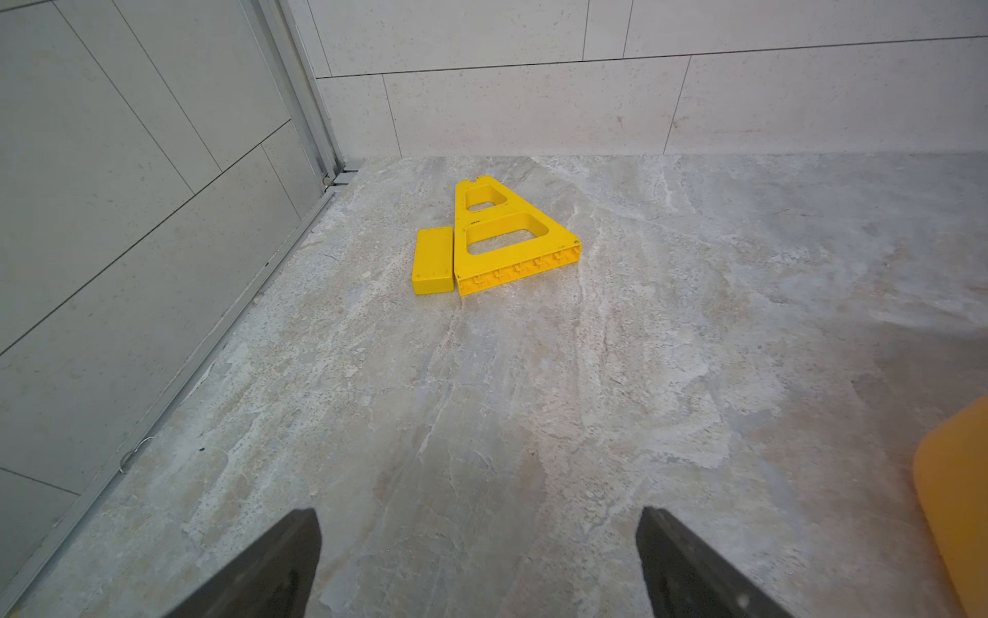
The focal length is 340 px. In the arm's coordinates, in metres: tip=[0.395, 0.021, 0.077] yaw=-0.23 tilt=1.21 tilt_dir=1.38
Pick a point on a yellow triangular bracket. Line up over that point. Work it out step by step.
Yellow triangular bracket: at (481, 271)
Going straight down, the gripper lands at: (494, 568)
Gap right in the picture ≈ -0.003 m
Gap up in the picture ≈ 0.162 m
Picture right, in the arm's axes = (cos(yaw), sin(yaw)) = (cos(-0.23), sin(-0.23)) = (0.974, -0.228)
Picture up, in the arm's axes = (-sin(yaw), cos(yaw)) = (0.228, 0.974)
Move = gap right × picture right + gap up × picture up = -0.003 × (0.974, -0.228) + 0.162 × (0.228, 0.974) = (0.034, 0.158) m
Target = tip + move = (0.395, 0.021) + (0.034, 0.158) = (0.429, 0.179) m
Distance to move = √(0.034² + 0.158²) = 0.162 m
Lined up to begin with (within 0.02 m)? 0.162 ≥ 0.02, so no
